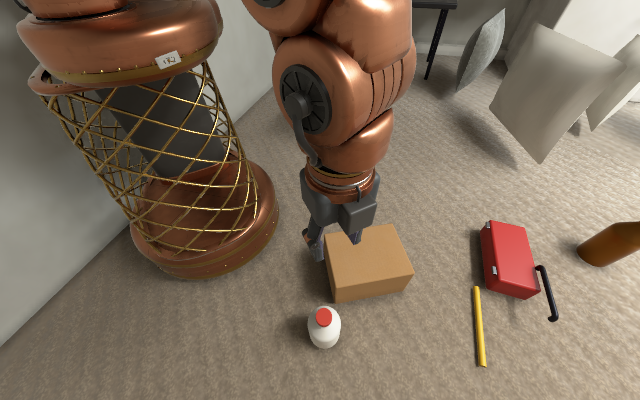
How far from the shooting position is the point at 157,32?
435mm

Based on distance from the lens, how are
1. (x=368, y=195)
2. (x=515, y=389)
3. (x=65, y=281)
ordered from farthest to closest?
1. (x=65, y=281)
2. (x=515, y=389)
3. (x=368, y=195)

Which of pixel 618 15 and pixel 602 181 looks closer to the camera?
pixel 602 181

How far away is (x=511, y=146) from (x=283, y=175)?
1353mm

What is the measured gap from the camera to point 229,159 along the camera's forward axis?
1.05 m

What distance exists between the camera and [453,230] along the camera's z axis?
103.2 centimetres

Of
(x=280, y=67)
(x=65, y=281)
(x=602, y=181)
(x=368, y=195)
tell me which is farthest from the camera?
(x=602, y=181)

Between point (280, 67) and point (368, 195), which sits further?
point (368, 195)

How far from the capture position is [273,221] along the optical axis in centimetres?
98.7

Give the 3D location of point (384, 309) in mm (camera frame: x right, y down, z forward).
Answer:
(226, 384, 828)

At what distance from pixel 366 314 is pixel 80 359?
0.93 meters

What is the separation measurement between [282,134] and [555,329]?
153.3 centimetres

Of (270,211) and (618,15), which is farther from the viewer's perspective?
(618,15)

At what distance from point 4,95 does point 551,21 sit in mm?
2774

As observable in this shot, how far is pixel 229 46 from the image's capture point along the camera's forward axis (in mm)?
1439

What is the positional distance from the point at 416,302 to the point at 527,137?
3.365 feet

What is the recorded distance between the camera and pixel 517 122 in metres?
1.21

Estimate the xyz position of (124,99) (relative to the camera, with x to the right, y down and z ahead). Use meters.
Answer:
(-0.593, -0.305, 0.716)

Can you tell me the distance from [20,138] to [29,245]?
353mm

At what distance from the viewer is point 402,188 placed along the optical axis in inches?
47.34

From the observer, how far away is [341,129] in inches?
5.58

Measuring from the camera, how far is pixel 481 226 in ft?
3.42

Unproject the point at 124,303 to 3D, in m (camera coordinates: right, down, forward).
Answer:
(-0.714, 0.378, 0.863)
